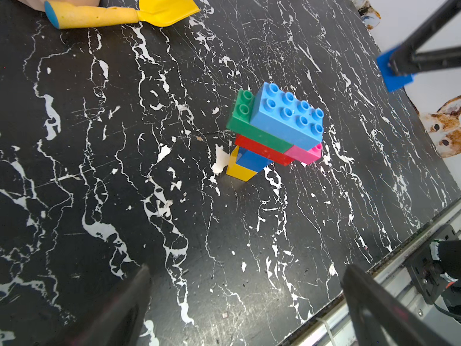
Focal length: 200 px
Question: If this photo were printed mirror-reversed across a two-page spread, which page would the held brick at column 396, row 82 be on, right or left?
1: right 2: left
Answer: 2

Question: If grasping right here misses the held brick at column 396, row 82, should the retry be further to the right or left in the camera view?
1: left 2: right
Answer: 2

